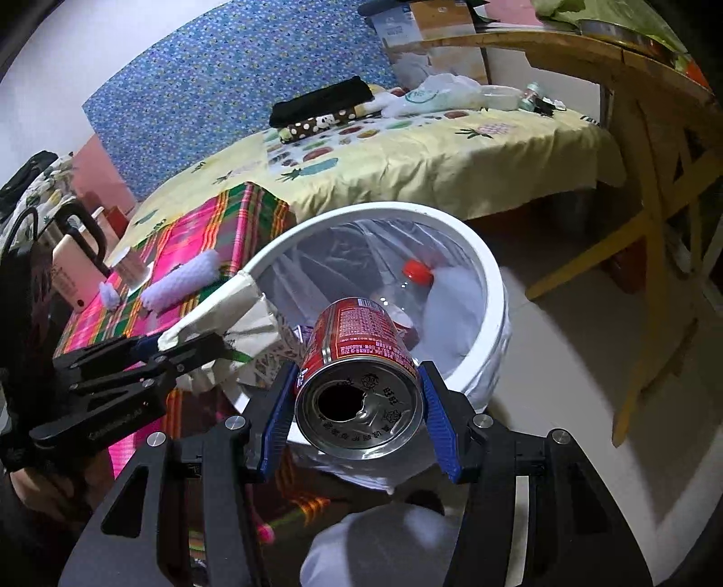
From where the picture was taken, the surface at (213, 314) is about 16.1 centimeters away.
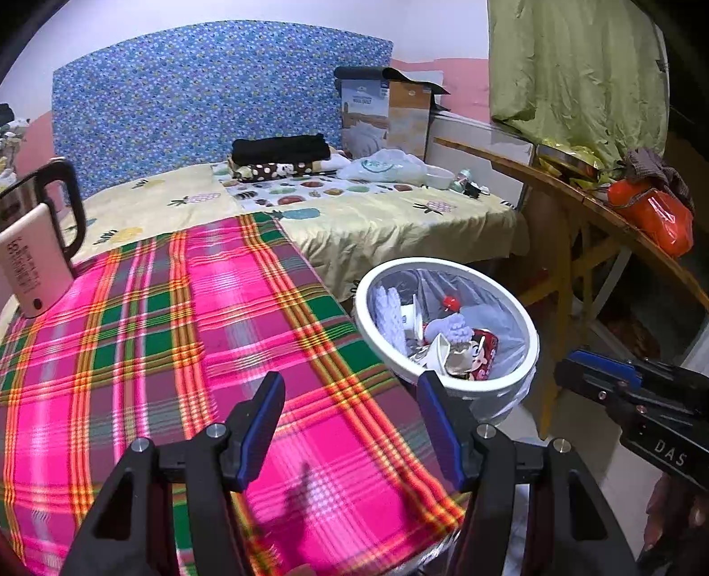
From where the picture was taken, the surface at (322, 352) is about 25.7 centimeters away.
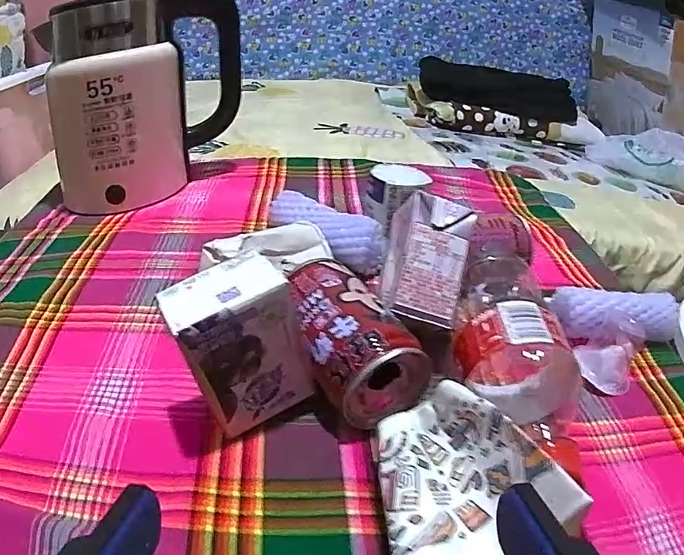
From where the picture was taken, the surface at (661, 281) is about 67.0 centimeters away.
